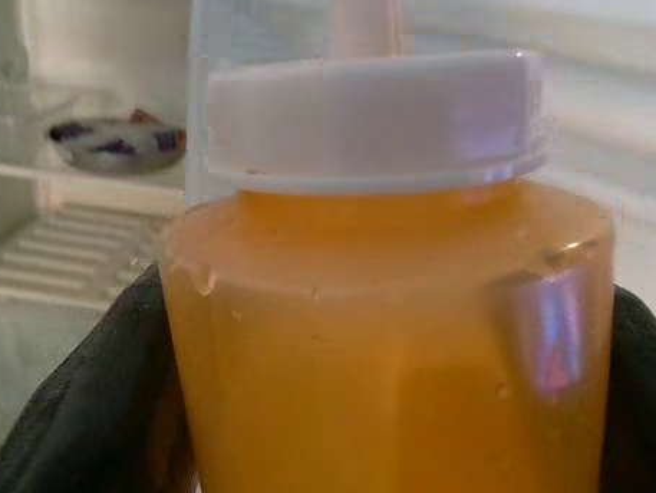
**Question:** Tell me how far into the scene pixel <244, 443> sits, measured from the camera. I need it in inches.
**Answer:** 2.5

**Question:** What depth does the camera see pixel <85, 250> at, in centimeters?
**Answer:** 73.6

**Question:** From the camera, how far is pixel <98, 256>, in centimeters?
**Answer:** 72.9

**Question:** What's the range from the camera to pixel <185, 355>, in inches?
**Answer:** 2.6

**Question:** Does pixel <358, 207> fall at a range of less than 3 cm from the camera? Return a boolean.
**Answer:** False

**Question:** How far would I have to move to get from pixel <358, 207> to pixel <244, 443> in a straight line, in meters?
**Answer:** 0.028

